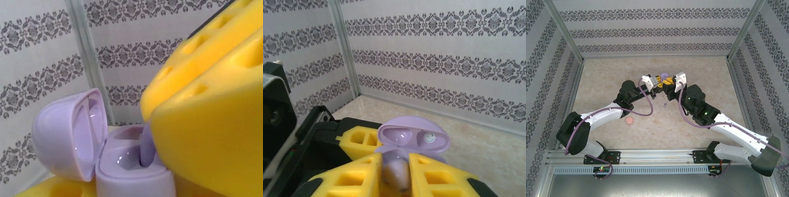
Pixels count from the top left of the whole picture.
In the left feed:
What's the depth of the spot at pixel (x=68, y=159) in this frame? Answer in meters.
0.062
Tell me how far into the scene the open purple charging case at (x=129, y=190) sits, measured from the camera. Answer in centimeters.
5.6
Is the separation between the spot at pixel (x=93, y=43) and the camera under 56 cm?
no
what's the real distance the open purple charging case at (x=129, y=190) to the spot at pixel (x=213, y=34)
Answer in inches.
2.1
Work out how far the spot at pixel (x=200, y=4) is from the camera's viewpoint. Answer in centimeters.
58.4
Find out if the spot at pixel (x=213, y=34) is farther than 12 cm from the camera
no
